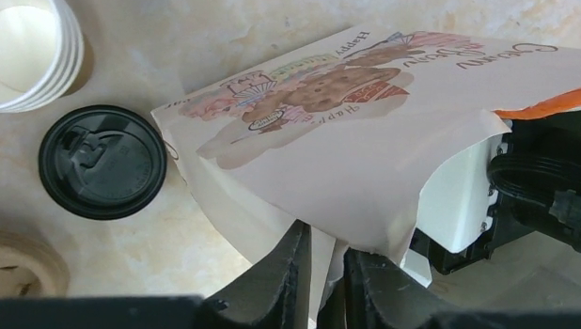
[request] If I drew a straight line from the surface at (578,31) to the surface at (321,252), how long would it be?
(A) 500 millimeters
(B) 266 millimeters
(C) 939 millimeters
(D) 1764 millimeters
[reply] A
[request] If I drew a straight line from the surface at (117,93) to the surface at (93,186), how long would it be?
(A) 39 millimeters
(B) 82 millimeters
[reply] B
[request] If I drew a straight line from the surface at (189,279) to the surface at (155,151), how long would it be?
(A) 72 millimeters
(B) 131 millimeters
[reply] B
